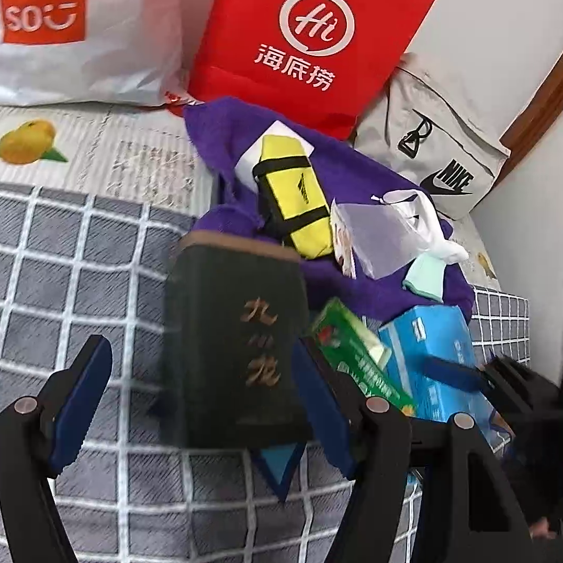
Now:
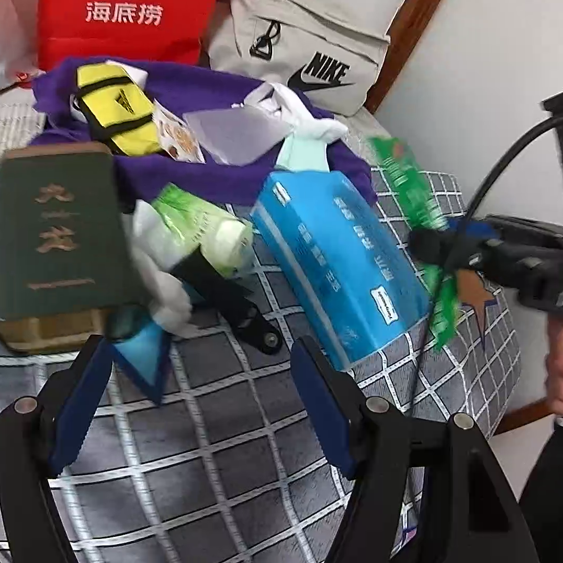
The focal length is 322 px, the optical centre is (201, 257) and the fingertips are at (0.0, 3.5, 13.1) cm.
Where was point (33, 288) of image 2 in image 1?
[237, 423]
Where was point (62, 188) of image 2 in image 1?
[266, 305]
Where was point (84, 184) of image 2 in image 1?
[285, 305]
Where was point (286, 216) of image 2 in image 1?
[416, 350]
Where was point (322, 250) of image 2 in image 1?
[437, 391]
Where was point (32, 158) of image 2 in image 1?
[233, 252]
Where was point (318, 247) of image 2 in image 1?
[435, 388]
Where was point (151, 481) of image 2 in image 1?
[256, 559]
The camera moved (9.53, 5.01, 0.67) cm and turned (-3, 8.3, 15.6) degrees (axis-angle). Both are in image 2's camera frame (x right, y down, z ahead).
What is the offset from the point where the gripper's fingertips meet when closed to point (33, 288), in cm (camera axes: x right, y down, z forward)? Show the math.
Match in image 1: (237, 423)
Lens distortion: too large to triangulate
Depth by eye ≈ 13.5 cm
Right of the camera ≈ -7.8 cm
Down from the camera ≈ 1.4 cm
Offset = (right, down, depth) − fingertips = (-7.8, 1.4, 13.5) − (0.0, 3.5, 13.1) = (-7.8, -2.1, 0.4) cm
Would the fingertips close on that exact spot? no
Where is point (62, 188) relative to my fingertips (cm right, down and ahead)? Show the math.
Match in image 1: (266, 305)
Lens distortion: too large to triangulate
Depth by eye ≈ 17.0 cm
Right of the camera ≈ -8.0 cm
Down from the camera ≈ -4.0 cm
Offset = (right, down, depth) − fingertips = (-8.0, -4.0, 17.0) − (0.0, 3.5, 13.1) = (-8.0, -7.5, 3.9) cm
Would the fingertips close on that exact spot? no
